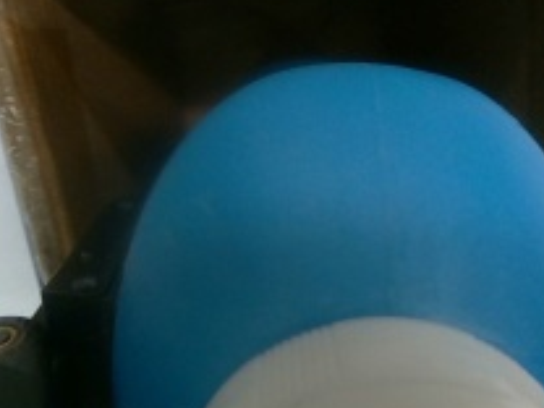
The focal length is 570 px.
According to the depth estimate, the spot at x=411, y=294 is 3 inches from the camera.
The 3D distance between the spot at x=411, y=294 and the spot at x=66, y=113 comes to 3 inches.
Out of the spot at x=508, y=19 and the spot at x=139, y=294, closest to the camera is the spot at x=139, y=294.
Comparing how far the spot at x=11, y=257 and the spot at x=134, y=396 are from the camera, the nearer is the spot at x=134, y=396.
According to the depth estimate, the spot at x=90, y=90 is 5 inches from the camera.
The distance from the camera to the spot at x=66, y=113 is 4 inches.
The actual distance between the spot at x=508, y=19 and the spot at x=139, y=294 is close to 4 inches.
